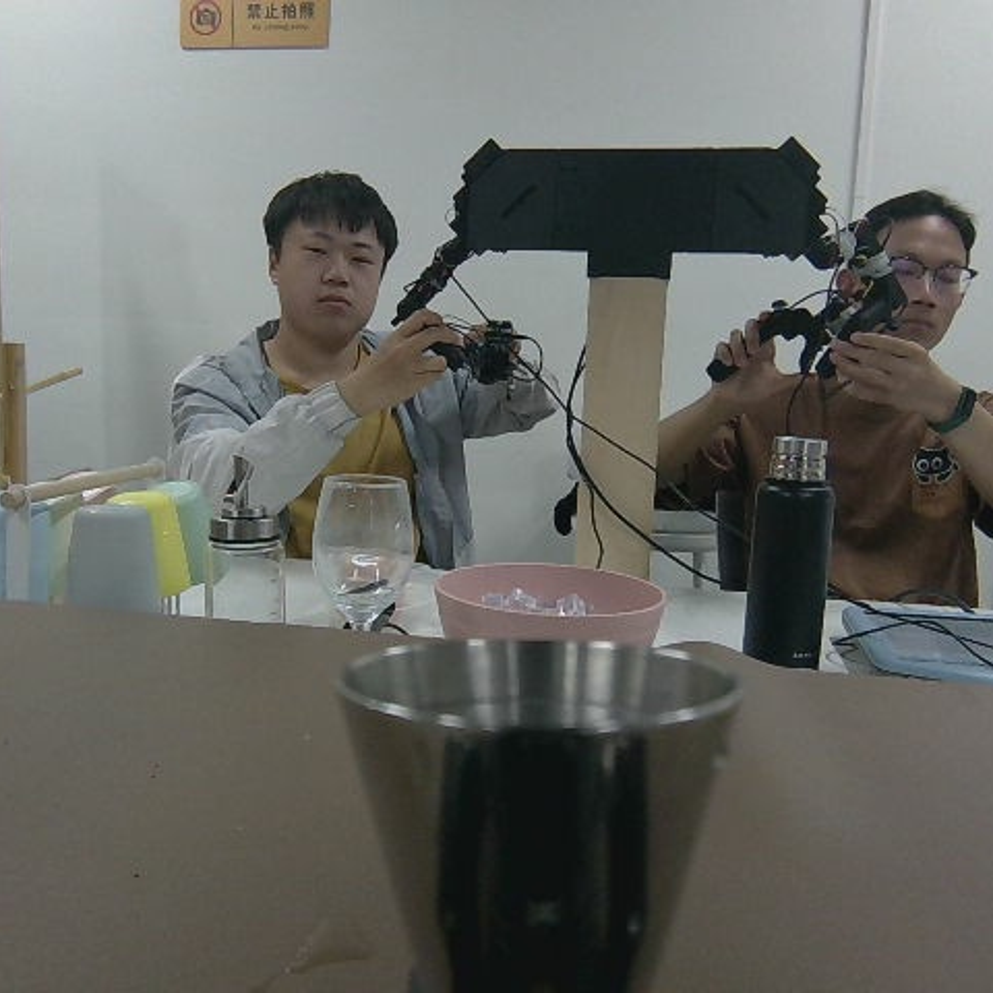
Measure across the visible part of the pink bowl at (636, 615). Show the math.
True size ≈ 19.8 cm
Opposite edges: (437, 598), (662, 606)
Apparent size = √((662 - 437)² + (606 - 598)²) = 225 px
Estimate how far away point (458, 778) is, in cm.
20.8
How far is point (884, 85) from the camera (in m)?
2.281
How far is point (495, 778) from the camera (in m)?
0.205
